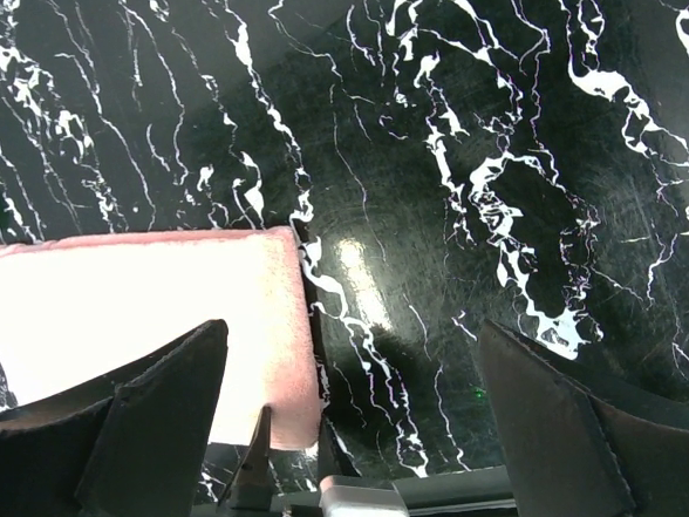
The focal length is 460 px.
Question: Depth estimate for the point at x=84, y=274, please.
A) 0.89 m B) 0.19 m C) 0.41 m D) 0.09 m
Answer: C

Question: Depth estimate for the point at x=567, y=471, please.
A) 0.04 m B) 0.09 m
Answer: B

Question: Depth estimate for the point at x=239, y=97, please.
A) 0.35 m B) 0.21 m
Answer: A

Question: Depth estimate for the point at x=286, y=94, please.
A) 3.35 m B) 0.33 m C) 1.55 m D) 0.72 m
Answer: B

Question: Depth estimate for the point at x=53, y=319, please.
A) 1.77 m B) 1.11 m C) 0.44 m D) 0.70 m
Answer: C

